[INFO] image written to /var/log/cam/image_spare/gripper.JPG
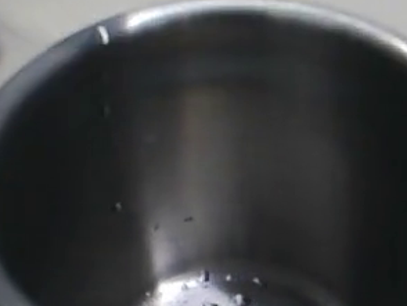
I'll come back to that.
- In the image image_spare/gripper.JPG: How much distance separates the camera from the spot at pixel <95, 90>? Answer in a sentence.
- The estimated depth of the spot at pixel <95, 90> from the camera is 0.114 meters.
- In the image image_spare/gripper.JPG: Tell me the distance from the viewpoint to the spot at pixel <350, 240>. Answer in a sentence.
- Seen from the camera, the spot at pixel <350, 240> lies at a depth of 0.136 meters.
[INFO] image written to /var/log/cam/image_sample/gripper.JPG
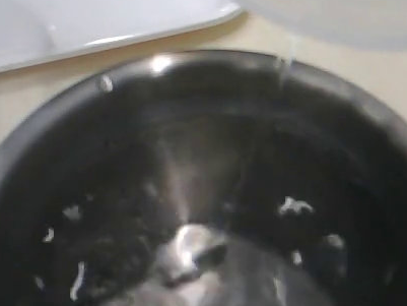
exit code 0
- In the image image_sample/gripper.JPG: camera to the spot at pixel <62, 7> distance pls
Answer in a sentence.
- The spot at pixel <62, 7> lies at roughly 0.241 meters from the camera.
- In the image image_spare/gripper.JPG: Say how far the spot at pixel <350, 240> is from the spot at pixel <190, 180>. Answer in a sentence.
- A string stretched from the spot at pixel <350, 240> to the spot at pixel <190, 180> would measure 0.034 meters.
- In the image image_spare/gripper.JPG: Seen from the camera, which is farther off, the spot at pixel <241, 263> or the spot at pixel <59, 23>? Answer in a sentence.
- Of the spot at pixel <241, 263> and the spot at pixel <59, 23>, the camera is farther from the spot at pixel <59, 23>.
